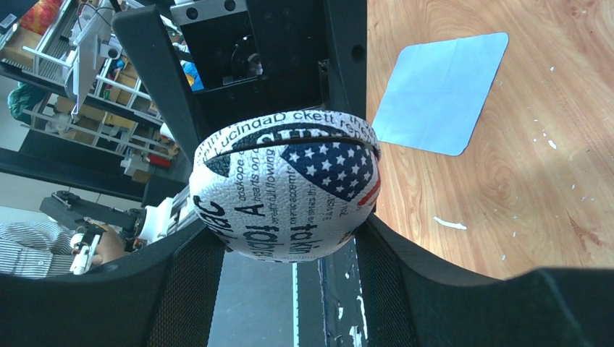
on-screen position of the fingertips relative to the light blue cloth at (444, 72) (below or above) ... below
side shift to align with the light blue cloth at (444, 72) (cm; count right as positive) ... +17
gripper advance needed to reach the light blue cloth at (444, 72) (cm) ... 24
